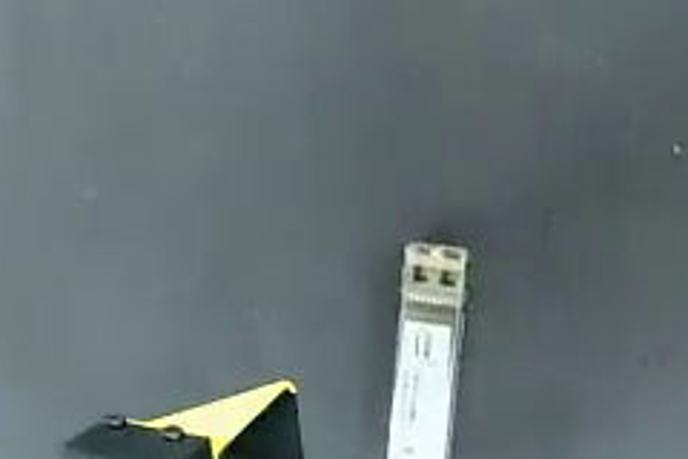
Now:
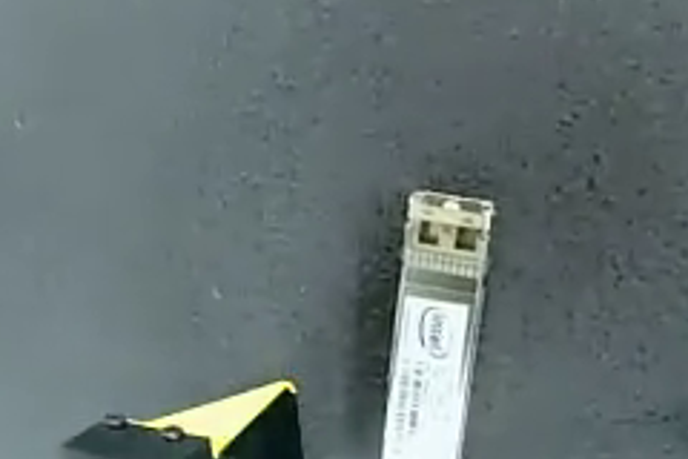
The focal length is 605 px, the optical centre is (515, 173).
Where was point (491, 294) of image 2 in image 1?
[470, 317]
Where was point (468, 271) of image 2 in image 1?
[450, 301]
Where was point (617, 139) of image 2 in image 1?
[583, 185]
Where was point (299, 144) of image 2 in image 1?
[317, 193]
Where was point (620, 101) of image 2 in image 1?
[585, 153]
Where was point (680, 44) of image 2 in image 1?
[636, 103]
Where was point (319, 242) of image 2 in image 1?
[334, 275]
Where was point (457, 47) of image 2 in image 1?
[447, 111]
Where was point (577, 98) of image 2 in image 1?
[548, 152]
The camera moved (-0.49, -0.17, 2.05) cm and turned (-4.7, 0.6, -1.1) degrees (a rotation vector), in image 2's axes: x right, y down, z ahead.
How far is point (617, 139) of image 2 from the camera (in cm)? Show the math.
Same point in image 1: (583, 185)
Lens distortion: small
With the camera's turn undone = (583, 185) rotated by (4.7, -0.6, 1.1) degrees = (577, 137)
Parallax in x = 577 − 617 = -40 px
Pixels from centre = 577 − 515 = 62 px
Depth = (focal length × move right − pixels from centre × move ahead) / parallax = (605 × (-0.49) − 62 × 2.05) / (-40) = (-296.45 − 127.1) / (-40) = -423.55 / (-40) = 10.6 cm
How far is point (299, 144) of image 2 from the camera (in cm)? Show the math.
Same point in image 1: (317, 193)
Lens distortion: too large to triangulate
Depth by eye ≈ 10.5 cm
